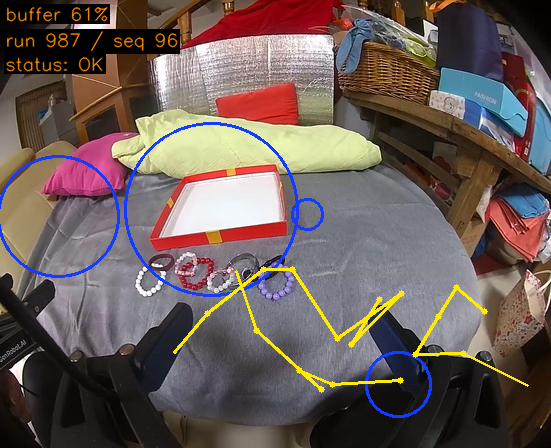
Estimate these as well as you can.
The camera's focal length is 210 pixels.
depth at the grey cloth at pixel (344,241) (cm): 35.8
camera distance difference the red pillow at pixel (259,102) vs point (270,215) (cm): 46.7
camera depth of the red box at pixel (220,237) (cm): 36.2
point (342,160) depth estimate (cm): 54.1
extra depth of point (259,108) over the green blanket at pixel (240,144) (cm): 35.8
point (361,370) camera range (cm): 21.0
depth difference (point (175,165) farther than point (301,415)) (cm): 34.7
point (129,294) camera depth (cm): 29.1
